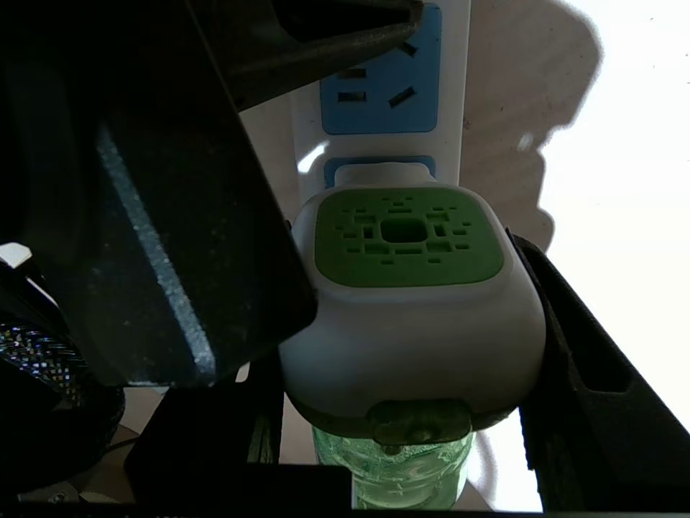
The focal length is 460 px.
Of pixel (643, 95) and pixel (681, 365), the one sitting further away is pixel (681, 365).
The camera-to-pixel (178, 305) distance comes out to 0.07 m.
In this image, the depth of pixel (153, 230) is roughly 0.06 m.
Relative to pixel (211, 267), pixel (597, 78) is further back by 0.08 m.
